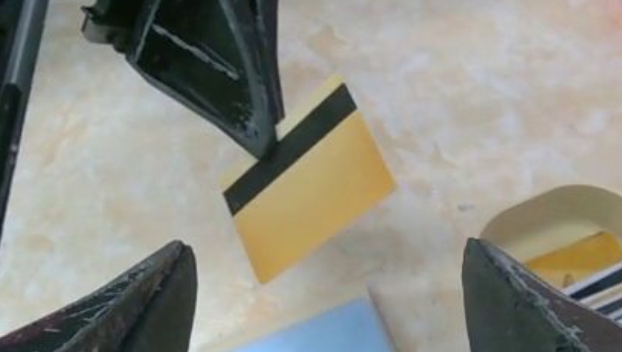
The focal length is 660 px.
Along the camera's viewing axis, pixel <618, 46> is 18.7 in out.
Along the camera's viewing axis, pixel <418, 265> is 15.6 in out.
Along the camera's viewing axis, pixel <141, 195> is 18.3 in out.
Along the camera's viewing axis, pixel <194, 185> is 18.2 in out.
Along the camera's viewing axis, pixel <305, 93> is 19.6 in out.
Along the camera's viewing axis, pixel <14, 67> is 22.2 in out.
